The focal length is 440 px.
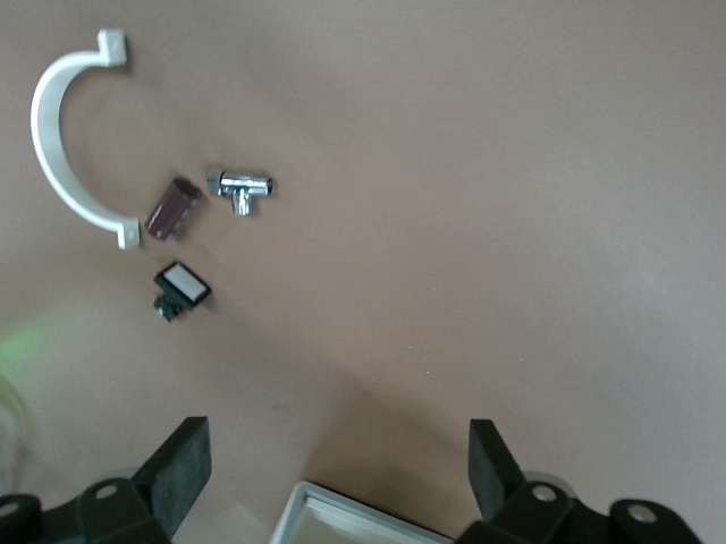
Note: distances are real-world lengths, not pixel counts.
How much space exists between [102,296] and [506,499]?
0.520 meters

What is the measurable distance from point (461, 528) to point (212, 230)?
1.532 feet

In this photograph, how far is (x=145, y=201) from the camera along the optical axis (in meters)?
0.448

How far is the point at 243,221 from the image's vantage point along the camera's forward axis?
43.8cm

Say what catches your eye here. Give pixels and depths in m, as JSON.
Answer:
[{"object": "brown block", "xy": [172, 210], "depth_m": 0.423}, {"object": "white curved clip", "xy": [48, 149], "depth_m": 0.428}, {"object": "chrome fitting", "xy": [241, 186], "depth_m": 0.406}]

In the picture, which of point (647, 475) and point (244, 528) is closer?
point (647, 475)

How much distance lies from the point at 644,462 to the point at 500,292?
0.253 metres

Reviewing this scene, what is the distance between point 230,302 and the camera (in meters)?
0.477

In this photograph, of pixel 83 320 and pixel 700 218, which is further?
pixel 83 320

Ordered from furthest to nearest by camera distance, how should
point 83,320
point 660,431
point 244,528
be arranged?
point 244,528 → point 83,320 → point 660,431

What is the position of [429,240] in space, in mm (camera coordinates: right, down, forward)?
(59, -34, 413)

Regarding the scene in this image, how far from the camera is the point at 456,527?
548 millimetres

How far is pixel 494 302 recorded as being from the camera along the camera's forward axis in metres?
0.426

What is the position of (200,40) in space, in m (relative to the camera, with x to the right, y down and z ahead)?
(-0.145, -0.207, 0.380)

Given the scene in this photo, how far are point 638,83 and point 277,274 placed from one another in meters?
0.357

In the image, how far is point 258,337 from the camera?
48.8 cm

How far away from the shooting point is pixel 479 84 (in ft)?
1.172

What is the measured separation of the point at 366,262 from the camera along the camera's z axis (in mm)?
433
